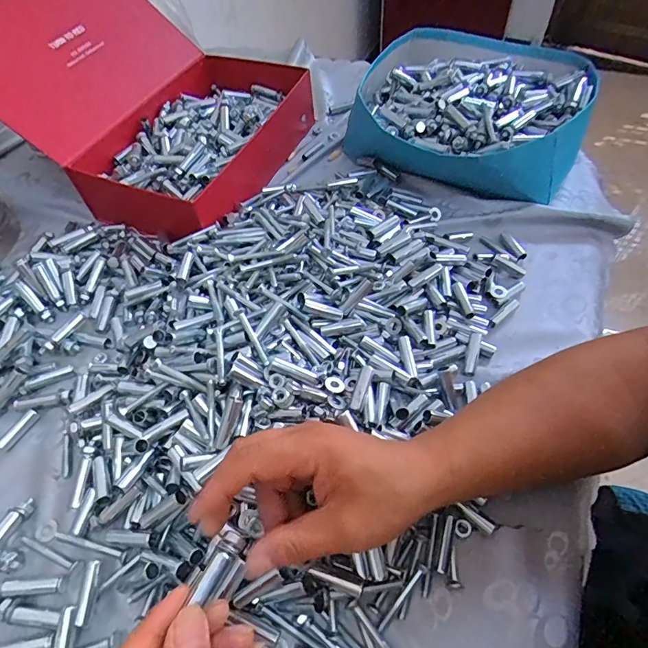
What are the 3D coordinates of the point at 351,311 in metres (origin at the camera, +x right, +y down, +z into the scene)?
(0.027, -0.012, 0.408)

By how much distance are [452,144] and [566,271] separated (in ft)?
0.618

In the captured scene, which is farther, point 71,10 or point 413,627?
point 71,10

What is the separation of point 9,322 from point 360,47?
2.137 m

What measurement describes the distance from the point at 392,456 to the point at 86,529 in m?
0.245

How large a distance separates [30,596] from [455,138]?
57.1cm

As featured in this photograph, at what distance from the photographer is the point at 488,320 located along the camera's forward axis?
0.426 meters

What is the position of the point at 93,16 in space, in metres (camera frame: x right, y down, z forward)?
(-0.295, -0.395, 0.549)

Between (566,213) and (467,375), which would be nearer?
(467,375)

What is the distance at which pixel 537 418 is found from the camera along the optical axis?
0.298m

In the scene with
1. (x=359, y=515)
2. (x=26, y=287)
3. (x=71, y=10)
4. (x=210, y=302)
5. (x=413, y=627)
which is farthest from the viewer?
(x=71, y=10)

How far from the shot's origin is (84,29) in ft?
1.773

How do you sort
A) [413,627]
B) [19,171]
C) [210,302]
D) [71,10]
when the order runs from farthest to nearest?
1. [19,171]
2. [71,10]
3. [210,302]
4. [413,627]

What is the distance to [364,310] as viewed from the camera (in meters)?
0.411

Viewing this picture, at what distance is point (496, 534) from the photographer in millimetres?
320

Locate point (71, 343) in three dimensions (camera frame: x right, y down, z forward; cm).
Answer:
(-25.4, 2.0, 43.0)

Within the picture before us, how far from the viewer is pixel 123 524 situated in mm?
330

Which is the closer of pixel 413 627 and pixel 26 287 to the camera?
pixel 413 627

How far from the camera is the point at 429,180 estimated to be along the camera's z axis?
1.790 ft

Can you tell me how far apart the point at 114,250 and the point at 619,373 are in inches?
20.35

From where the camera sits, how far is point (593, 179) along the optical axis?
0.543 meters

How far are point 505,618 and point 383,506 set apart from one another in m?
0.135

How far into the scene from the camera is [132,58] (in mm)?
567
